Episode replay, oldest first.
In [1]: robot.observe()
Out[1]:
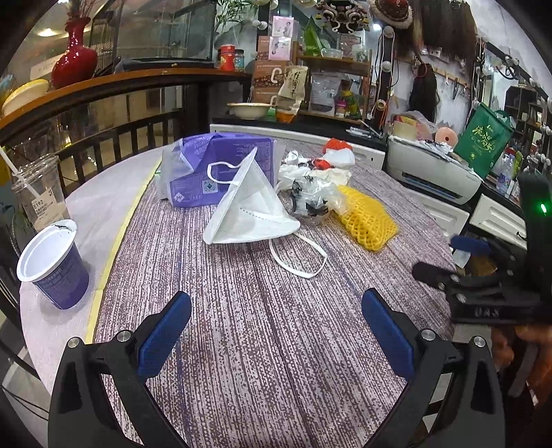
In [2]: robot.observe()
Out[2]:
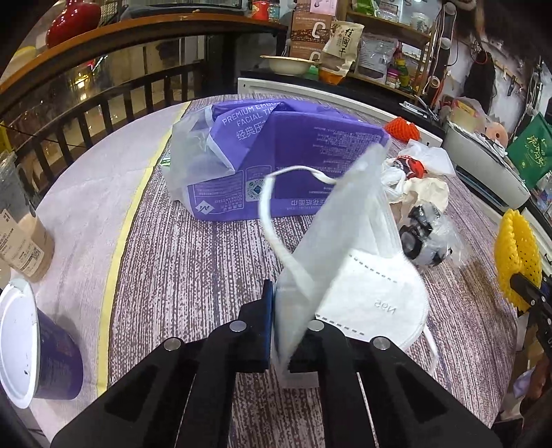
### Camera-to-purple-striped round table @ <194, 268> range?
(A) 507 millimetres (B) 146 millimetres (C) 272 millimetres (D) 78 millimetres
B

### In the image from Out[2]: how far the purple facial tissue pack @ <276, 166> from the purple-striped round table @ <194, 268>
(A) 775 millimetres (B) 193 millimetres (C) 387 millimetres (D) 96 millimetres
D

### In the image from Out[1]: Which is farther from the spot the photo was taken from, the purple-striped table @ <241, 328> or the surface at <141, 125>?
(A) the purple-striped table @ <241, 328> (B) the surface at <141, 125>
B

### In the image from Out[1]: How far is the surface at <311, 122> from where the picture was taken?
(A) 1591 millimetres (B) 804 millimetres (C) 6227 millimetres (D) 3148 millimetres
B

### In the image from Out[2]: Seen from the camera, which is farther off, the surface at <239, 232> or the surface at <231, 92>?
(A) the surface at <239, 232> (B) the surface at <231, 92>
B

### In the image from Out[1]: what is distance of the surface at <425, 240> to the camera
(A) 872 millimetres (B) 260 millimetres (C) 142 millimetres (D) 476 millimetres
B

